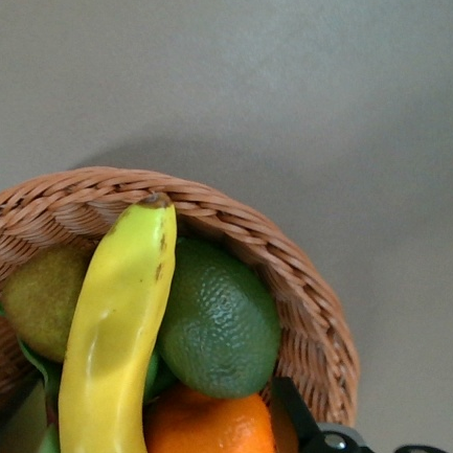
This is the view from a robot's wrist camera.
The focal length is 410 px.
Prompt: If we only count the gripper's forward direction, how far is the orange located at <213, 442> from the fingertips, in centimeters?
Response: 4

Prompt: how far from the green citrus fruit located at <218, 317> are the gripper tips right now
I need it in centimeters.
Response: 4

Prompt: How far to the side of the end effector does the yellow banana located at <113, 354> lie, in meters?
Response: left by 0.02

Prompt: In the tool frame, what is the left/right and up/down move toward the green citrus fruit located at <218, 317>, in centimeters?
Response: right by 3, then up by 2

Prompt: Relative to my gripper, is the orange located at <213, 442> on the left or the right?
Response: right

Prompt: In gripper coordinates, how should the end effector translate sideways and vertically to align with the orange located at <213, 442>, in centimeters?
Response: right by 3, then down by 5

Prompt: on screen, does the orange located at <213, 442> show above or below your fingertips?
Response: below

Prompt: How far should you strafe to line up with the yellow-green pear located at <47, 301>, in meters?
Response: left by 0.06

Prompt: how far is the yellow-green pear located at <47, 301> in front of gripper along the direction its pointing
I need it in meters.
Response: 0.04

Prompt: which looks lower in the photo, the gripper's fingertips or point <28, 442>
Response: point <28, 442>

